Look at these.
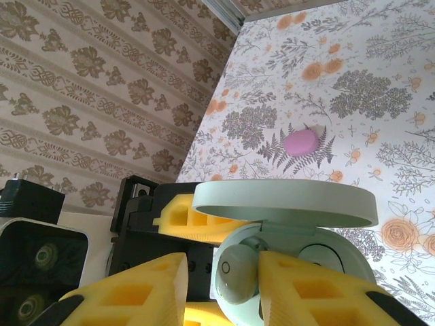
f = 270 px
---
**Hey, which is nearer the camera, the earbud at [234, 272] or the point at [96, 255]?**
earbud at [234, 272]

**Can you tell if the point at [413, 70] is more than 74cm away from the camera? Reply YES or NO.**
NO.

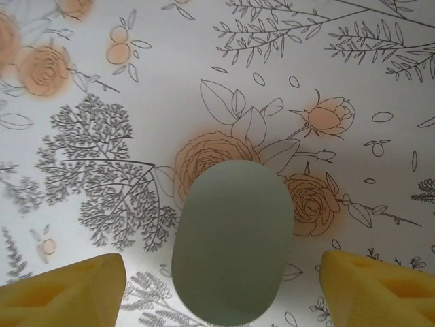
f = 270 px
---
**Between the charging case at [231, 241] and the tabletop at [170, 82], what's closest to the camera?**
charging case

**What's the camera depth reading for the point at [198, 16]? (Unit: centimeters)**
12.7

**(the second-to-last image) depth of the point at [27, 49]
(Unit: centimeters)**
51.1

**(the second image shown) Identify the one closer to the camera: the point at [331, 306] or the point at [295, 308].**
point at [331, 306]

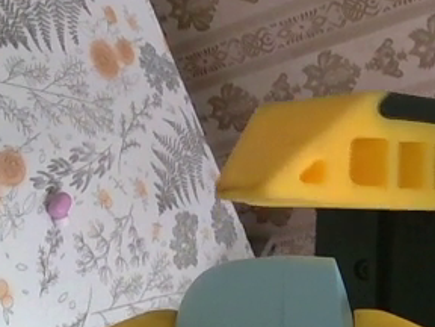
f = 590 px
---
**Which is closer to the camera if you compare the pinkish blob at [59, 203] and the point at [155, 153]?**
pinkish blob at [59, 203]

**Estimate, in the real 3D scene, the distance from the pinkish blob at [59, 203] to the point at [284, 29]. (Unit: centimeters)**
37.0

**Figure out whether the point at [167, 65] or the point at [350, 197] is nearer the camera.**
point at [350, 197]

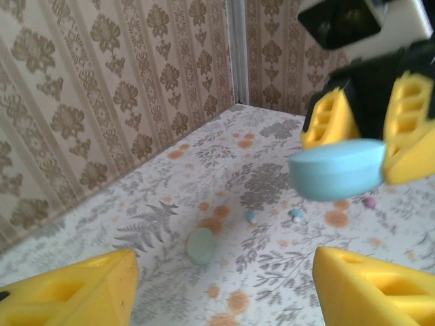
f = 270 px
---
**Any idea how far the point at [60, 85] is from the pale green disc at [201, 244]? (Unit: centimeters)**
40.0

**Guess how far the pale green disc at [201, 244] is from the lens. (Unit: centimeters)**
44.2

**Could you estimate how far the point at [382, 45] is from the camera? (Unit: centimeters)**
19.0

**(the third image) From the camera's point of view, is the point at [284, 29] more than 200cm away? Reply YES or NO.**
NO.

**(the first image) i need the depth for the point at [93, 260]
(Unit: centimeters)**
13.2

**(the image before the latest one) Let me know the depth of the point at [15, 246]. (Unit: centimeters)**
43.1

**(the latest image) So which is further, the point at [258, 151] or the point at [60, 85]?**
point at [258, 151]

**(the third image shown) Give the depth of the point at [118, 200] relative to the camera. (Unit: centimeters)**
54.6

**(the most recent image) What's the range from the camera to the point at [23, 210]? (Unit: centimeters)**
51.0

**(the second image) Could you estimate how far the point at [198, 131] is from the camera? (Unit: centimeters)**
12.3

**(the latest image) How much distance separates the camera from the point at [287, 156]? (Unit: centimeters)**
62.2

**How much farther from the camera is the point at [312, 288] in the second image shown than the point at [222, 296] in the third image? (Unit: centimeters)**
3.0

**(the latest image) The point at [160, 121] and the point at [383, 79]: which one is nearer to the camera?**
point at [383, 79]

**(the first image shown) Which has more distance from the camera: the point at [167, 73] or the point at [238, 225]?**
point at [167, 73]

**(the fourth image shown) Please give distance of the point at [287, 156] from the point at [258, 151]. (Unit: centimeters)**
7.2

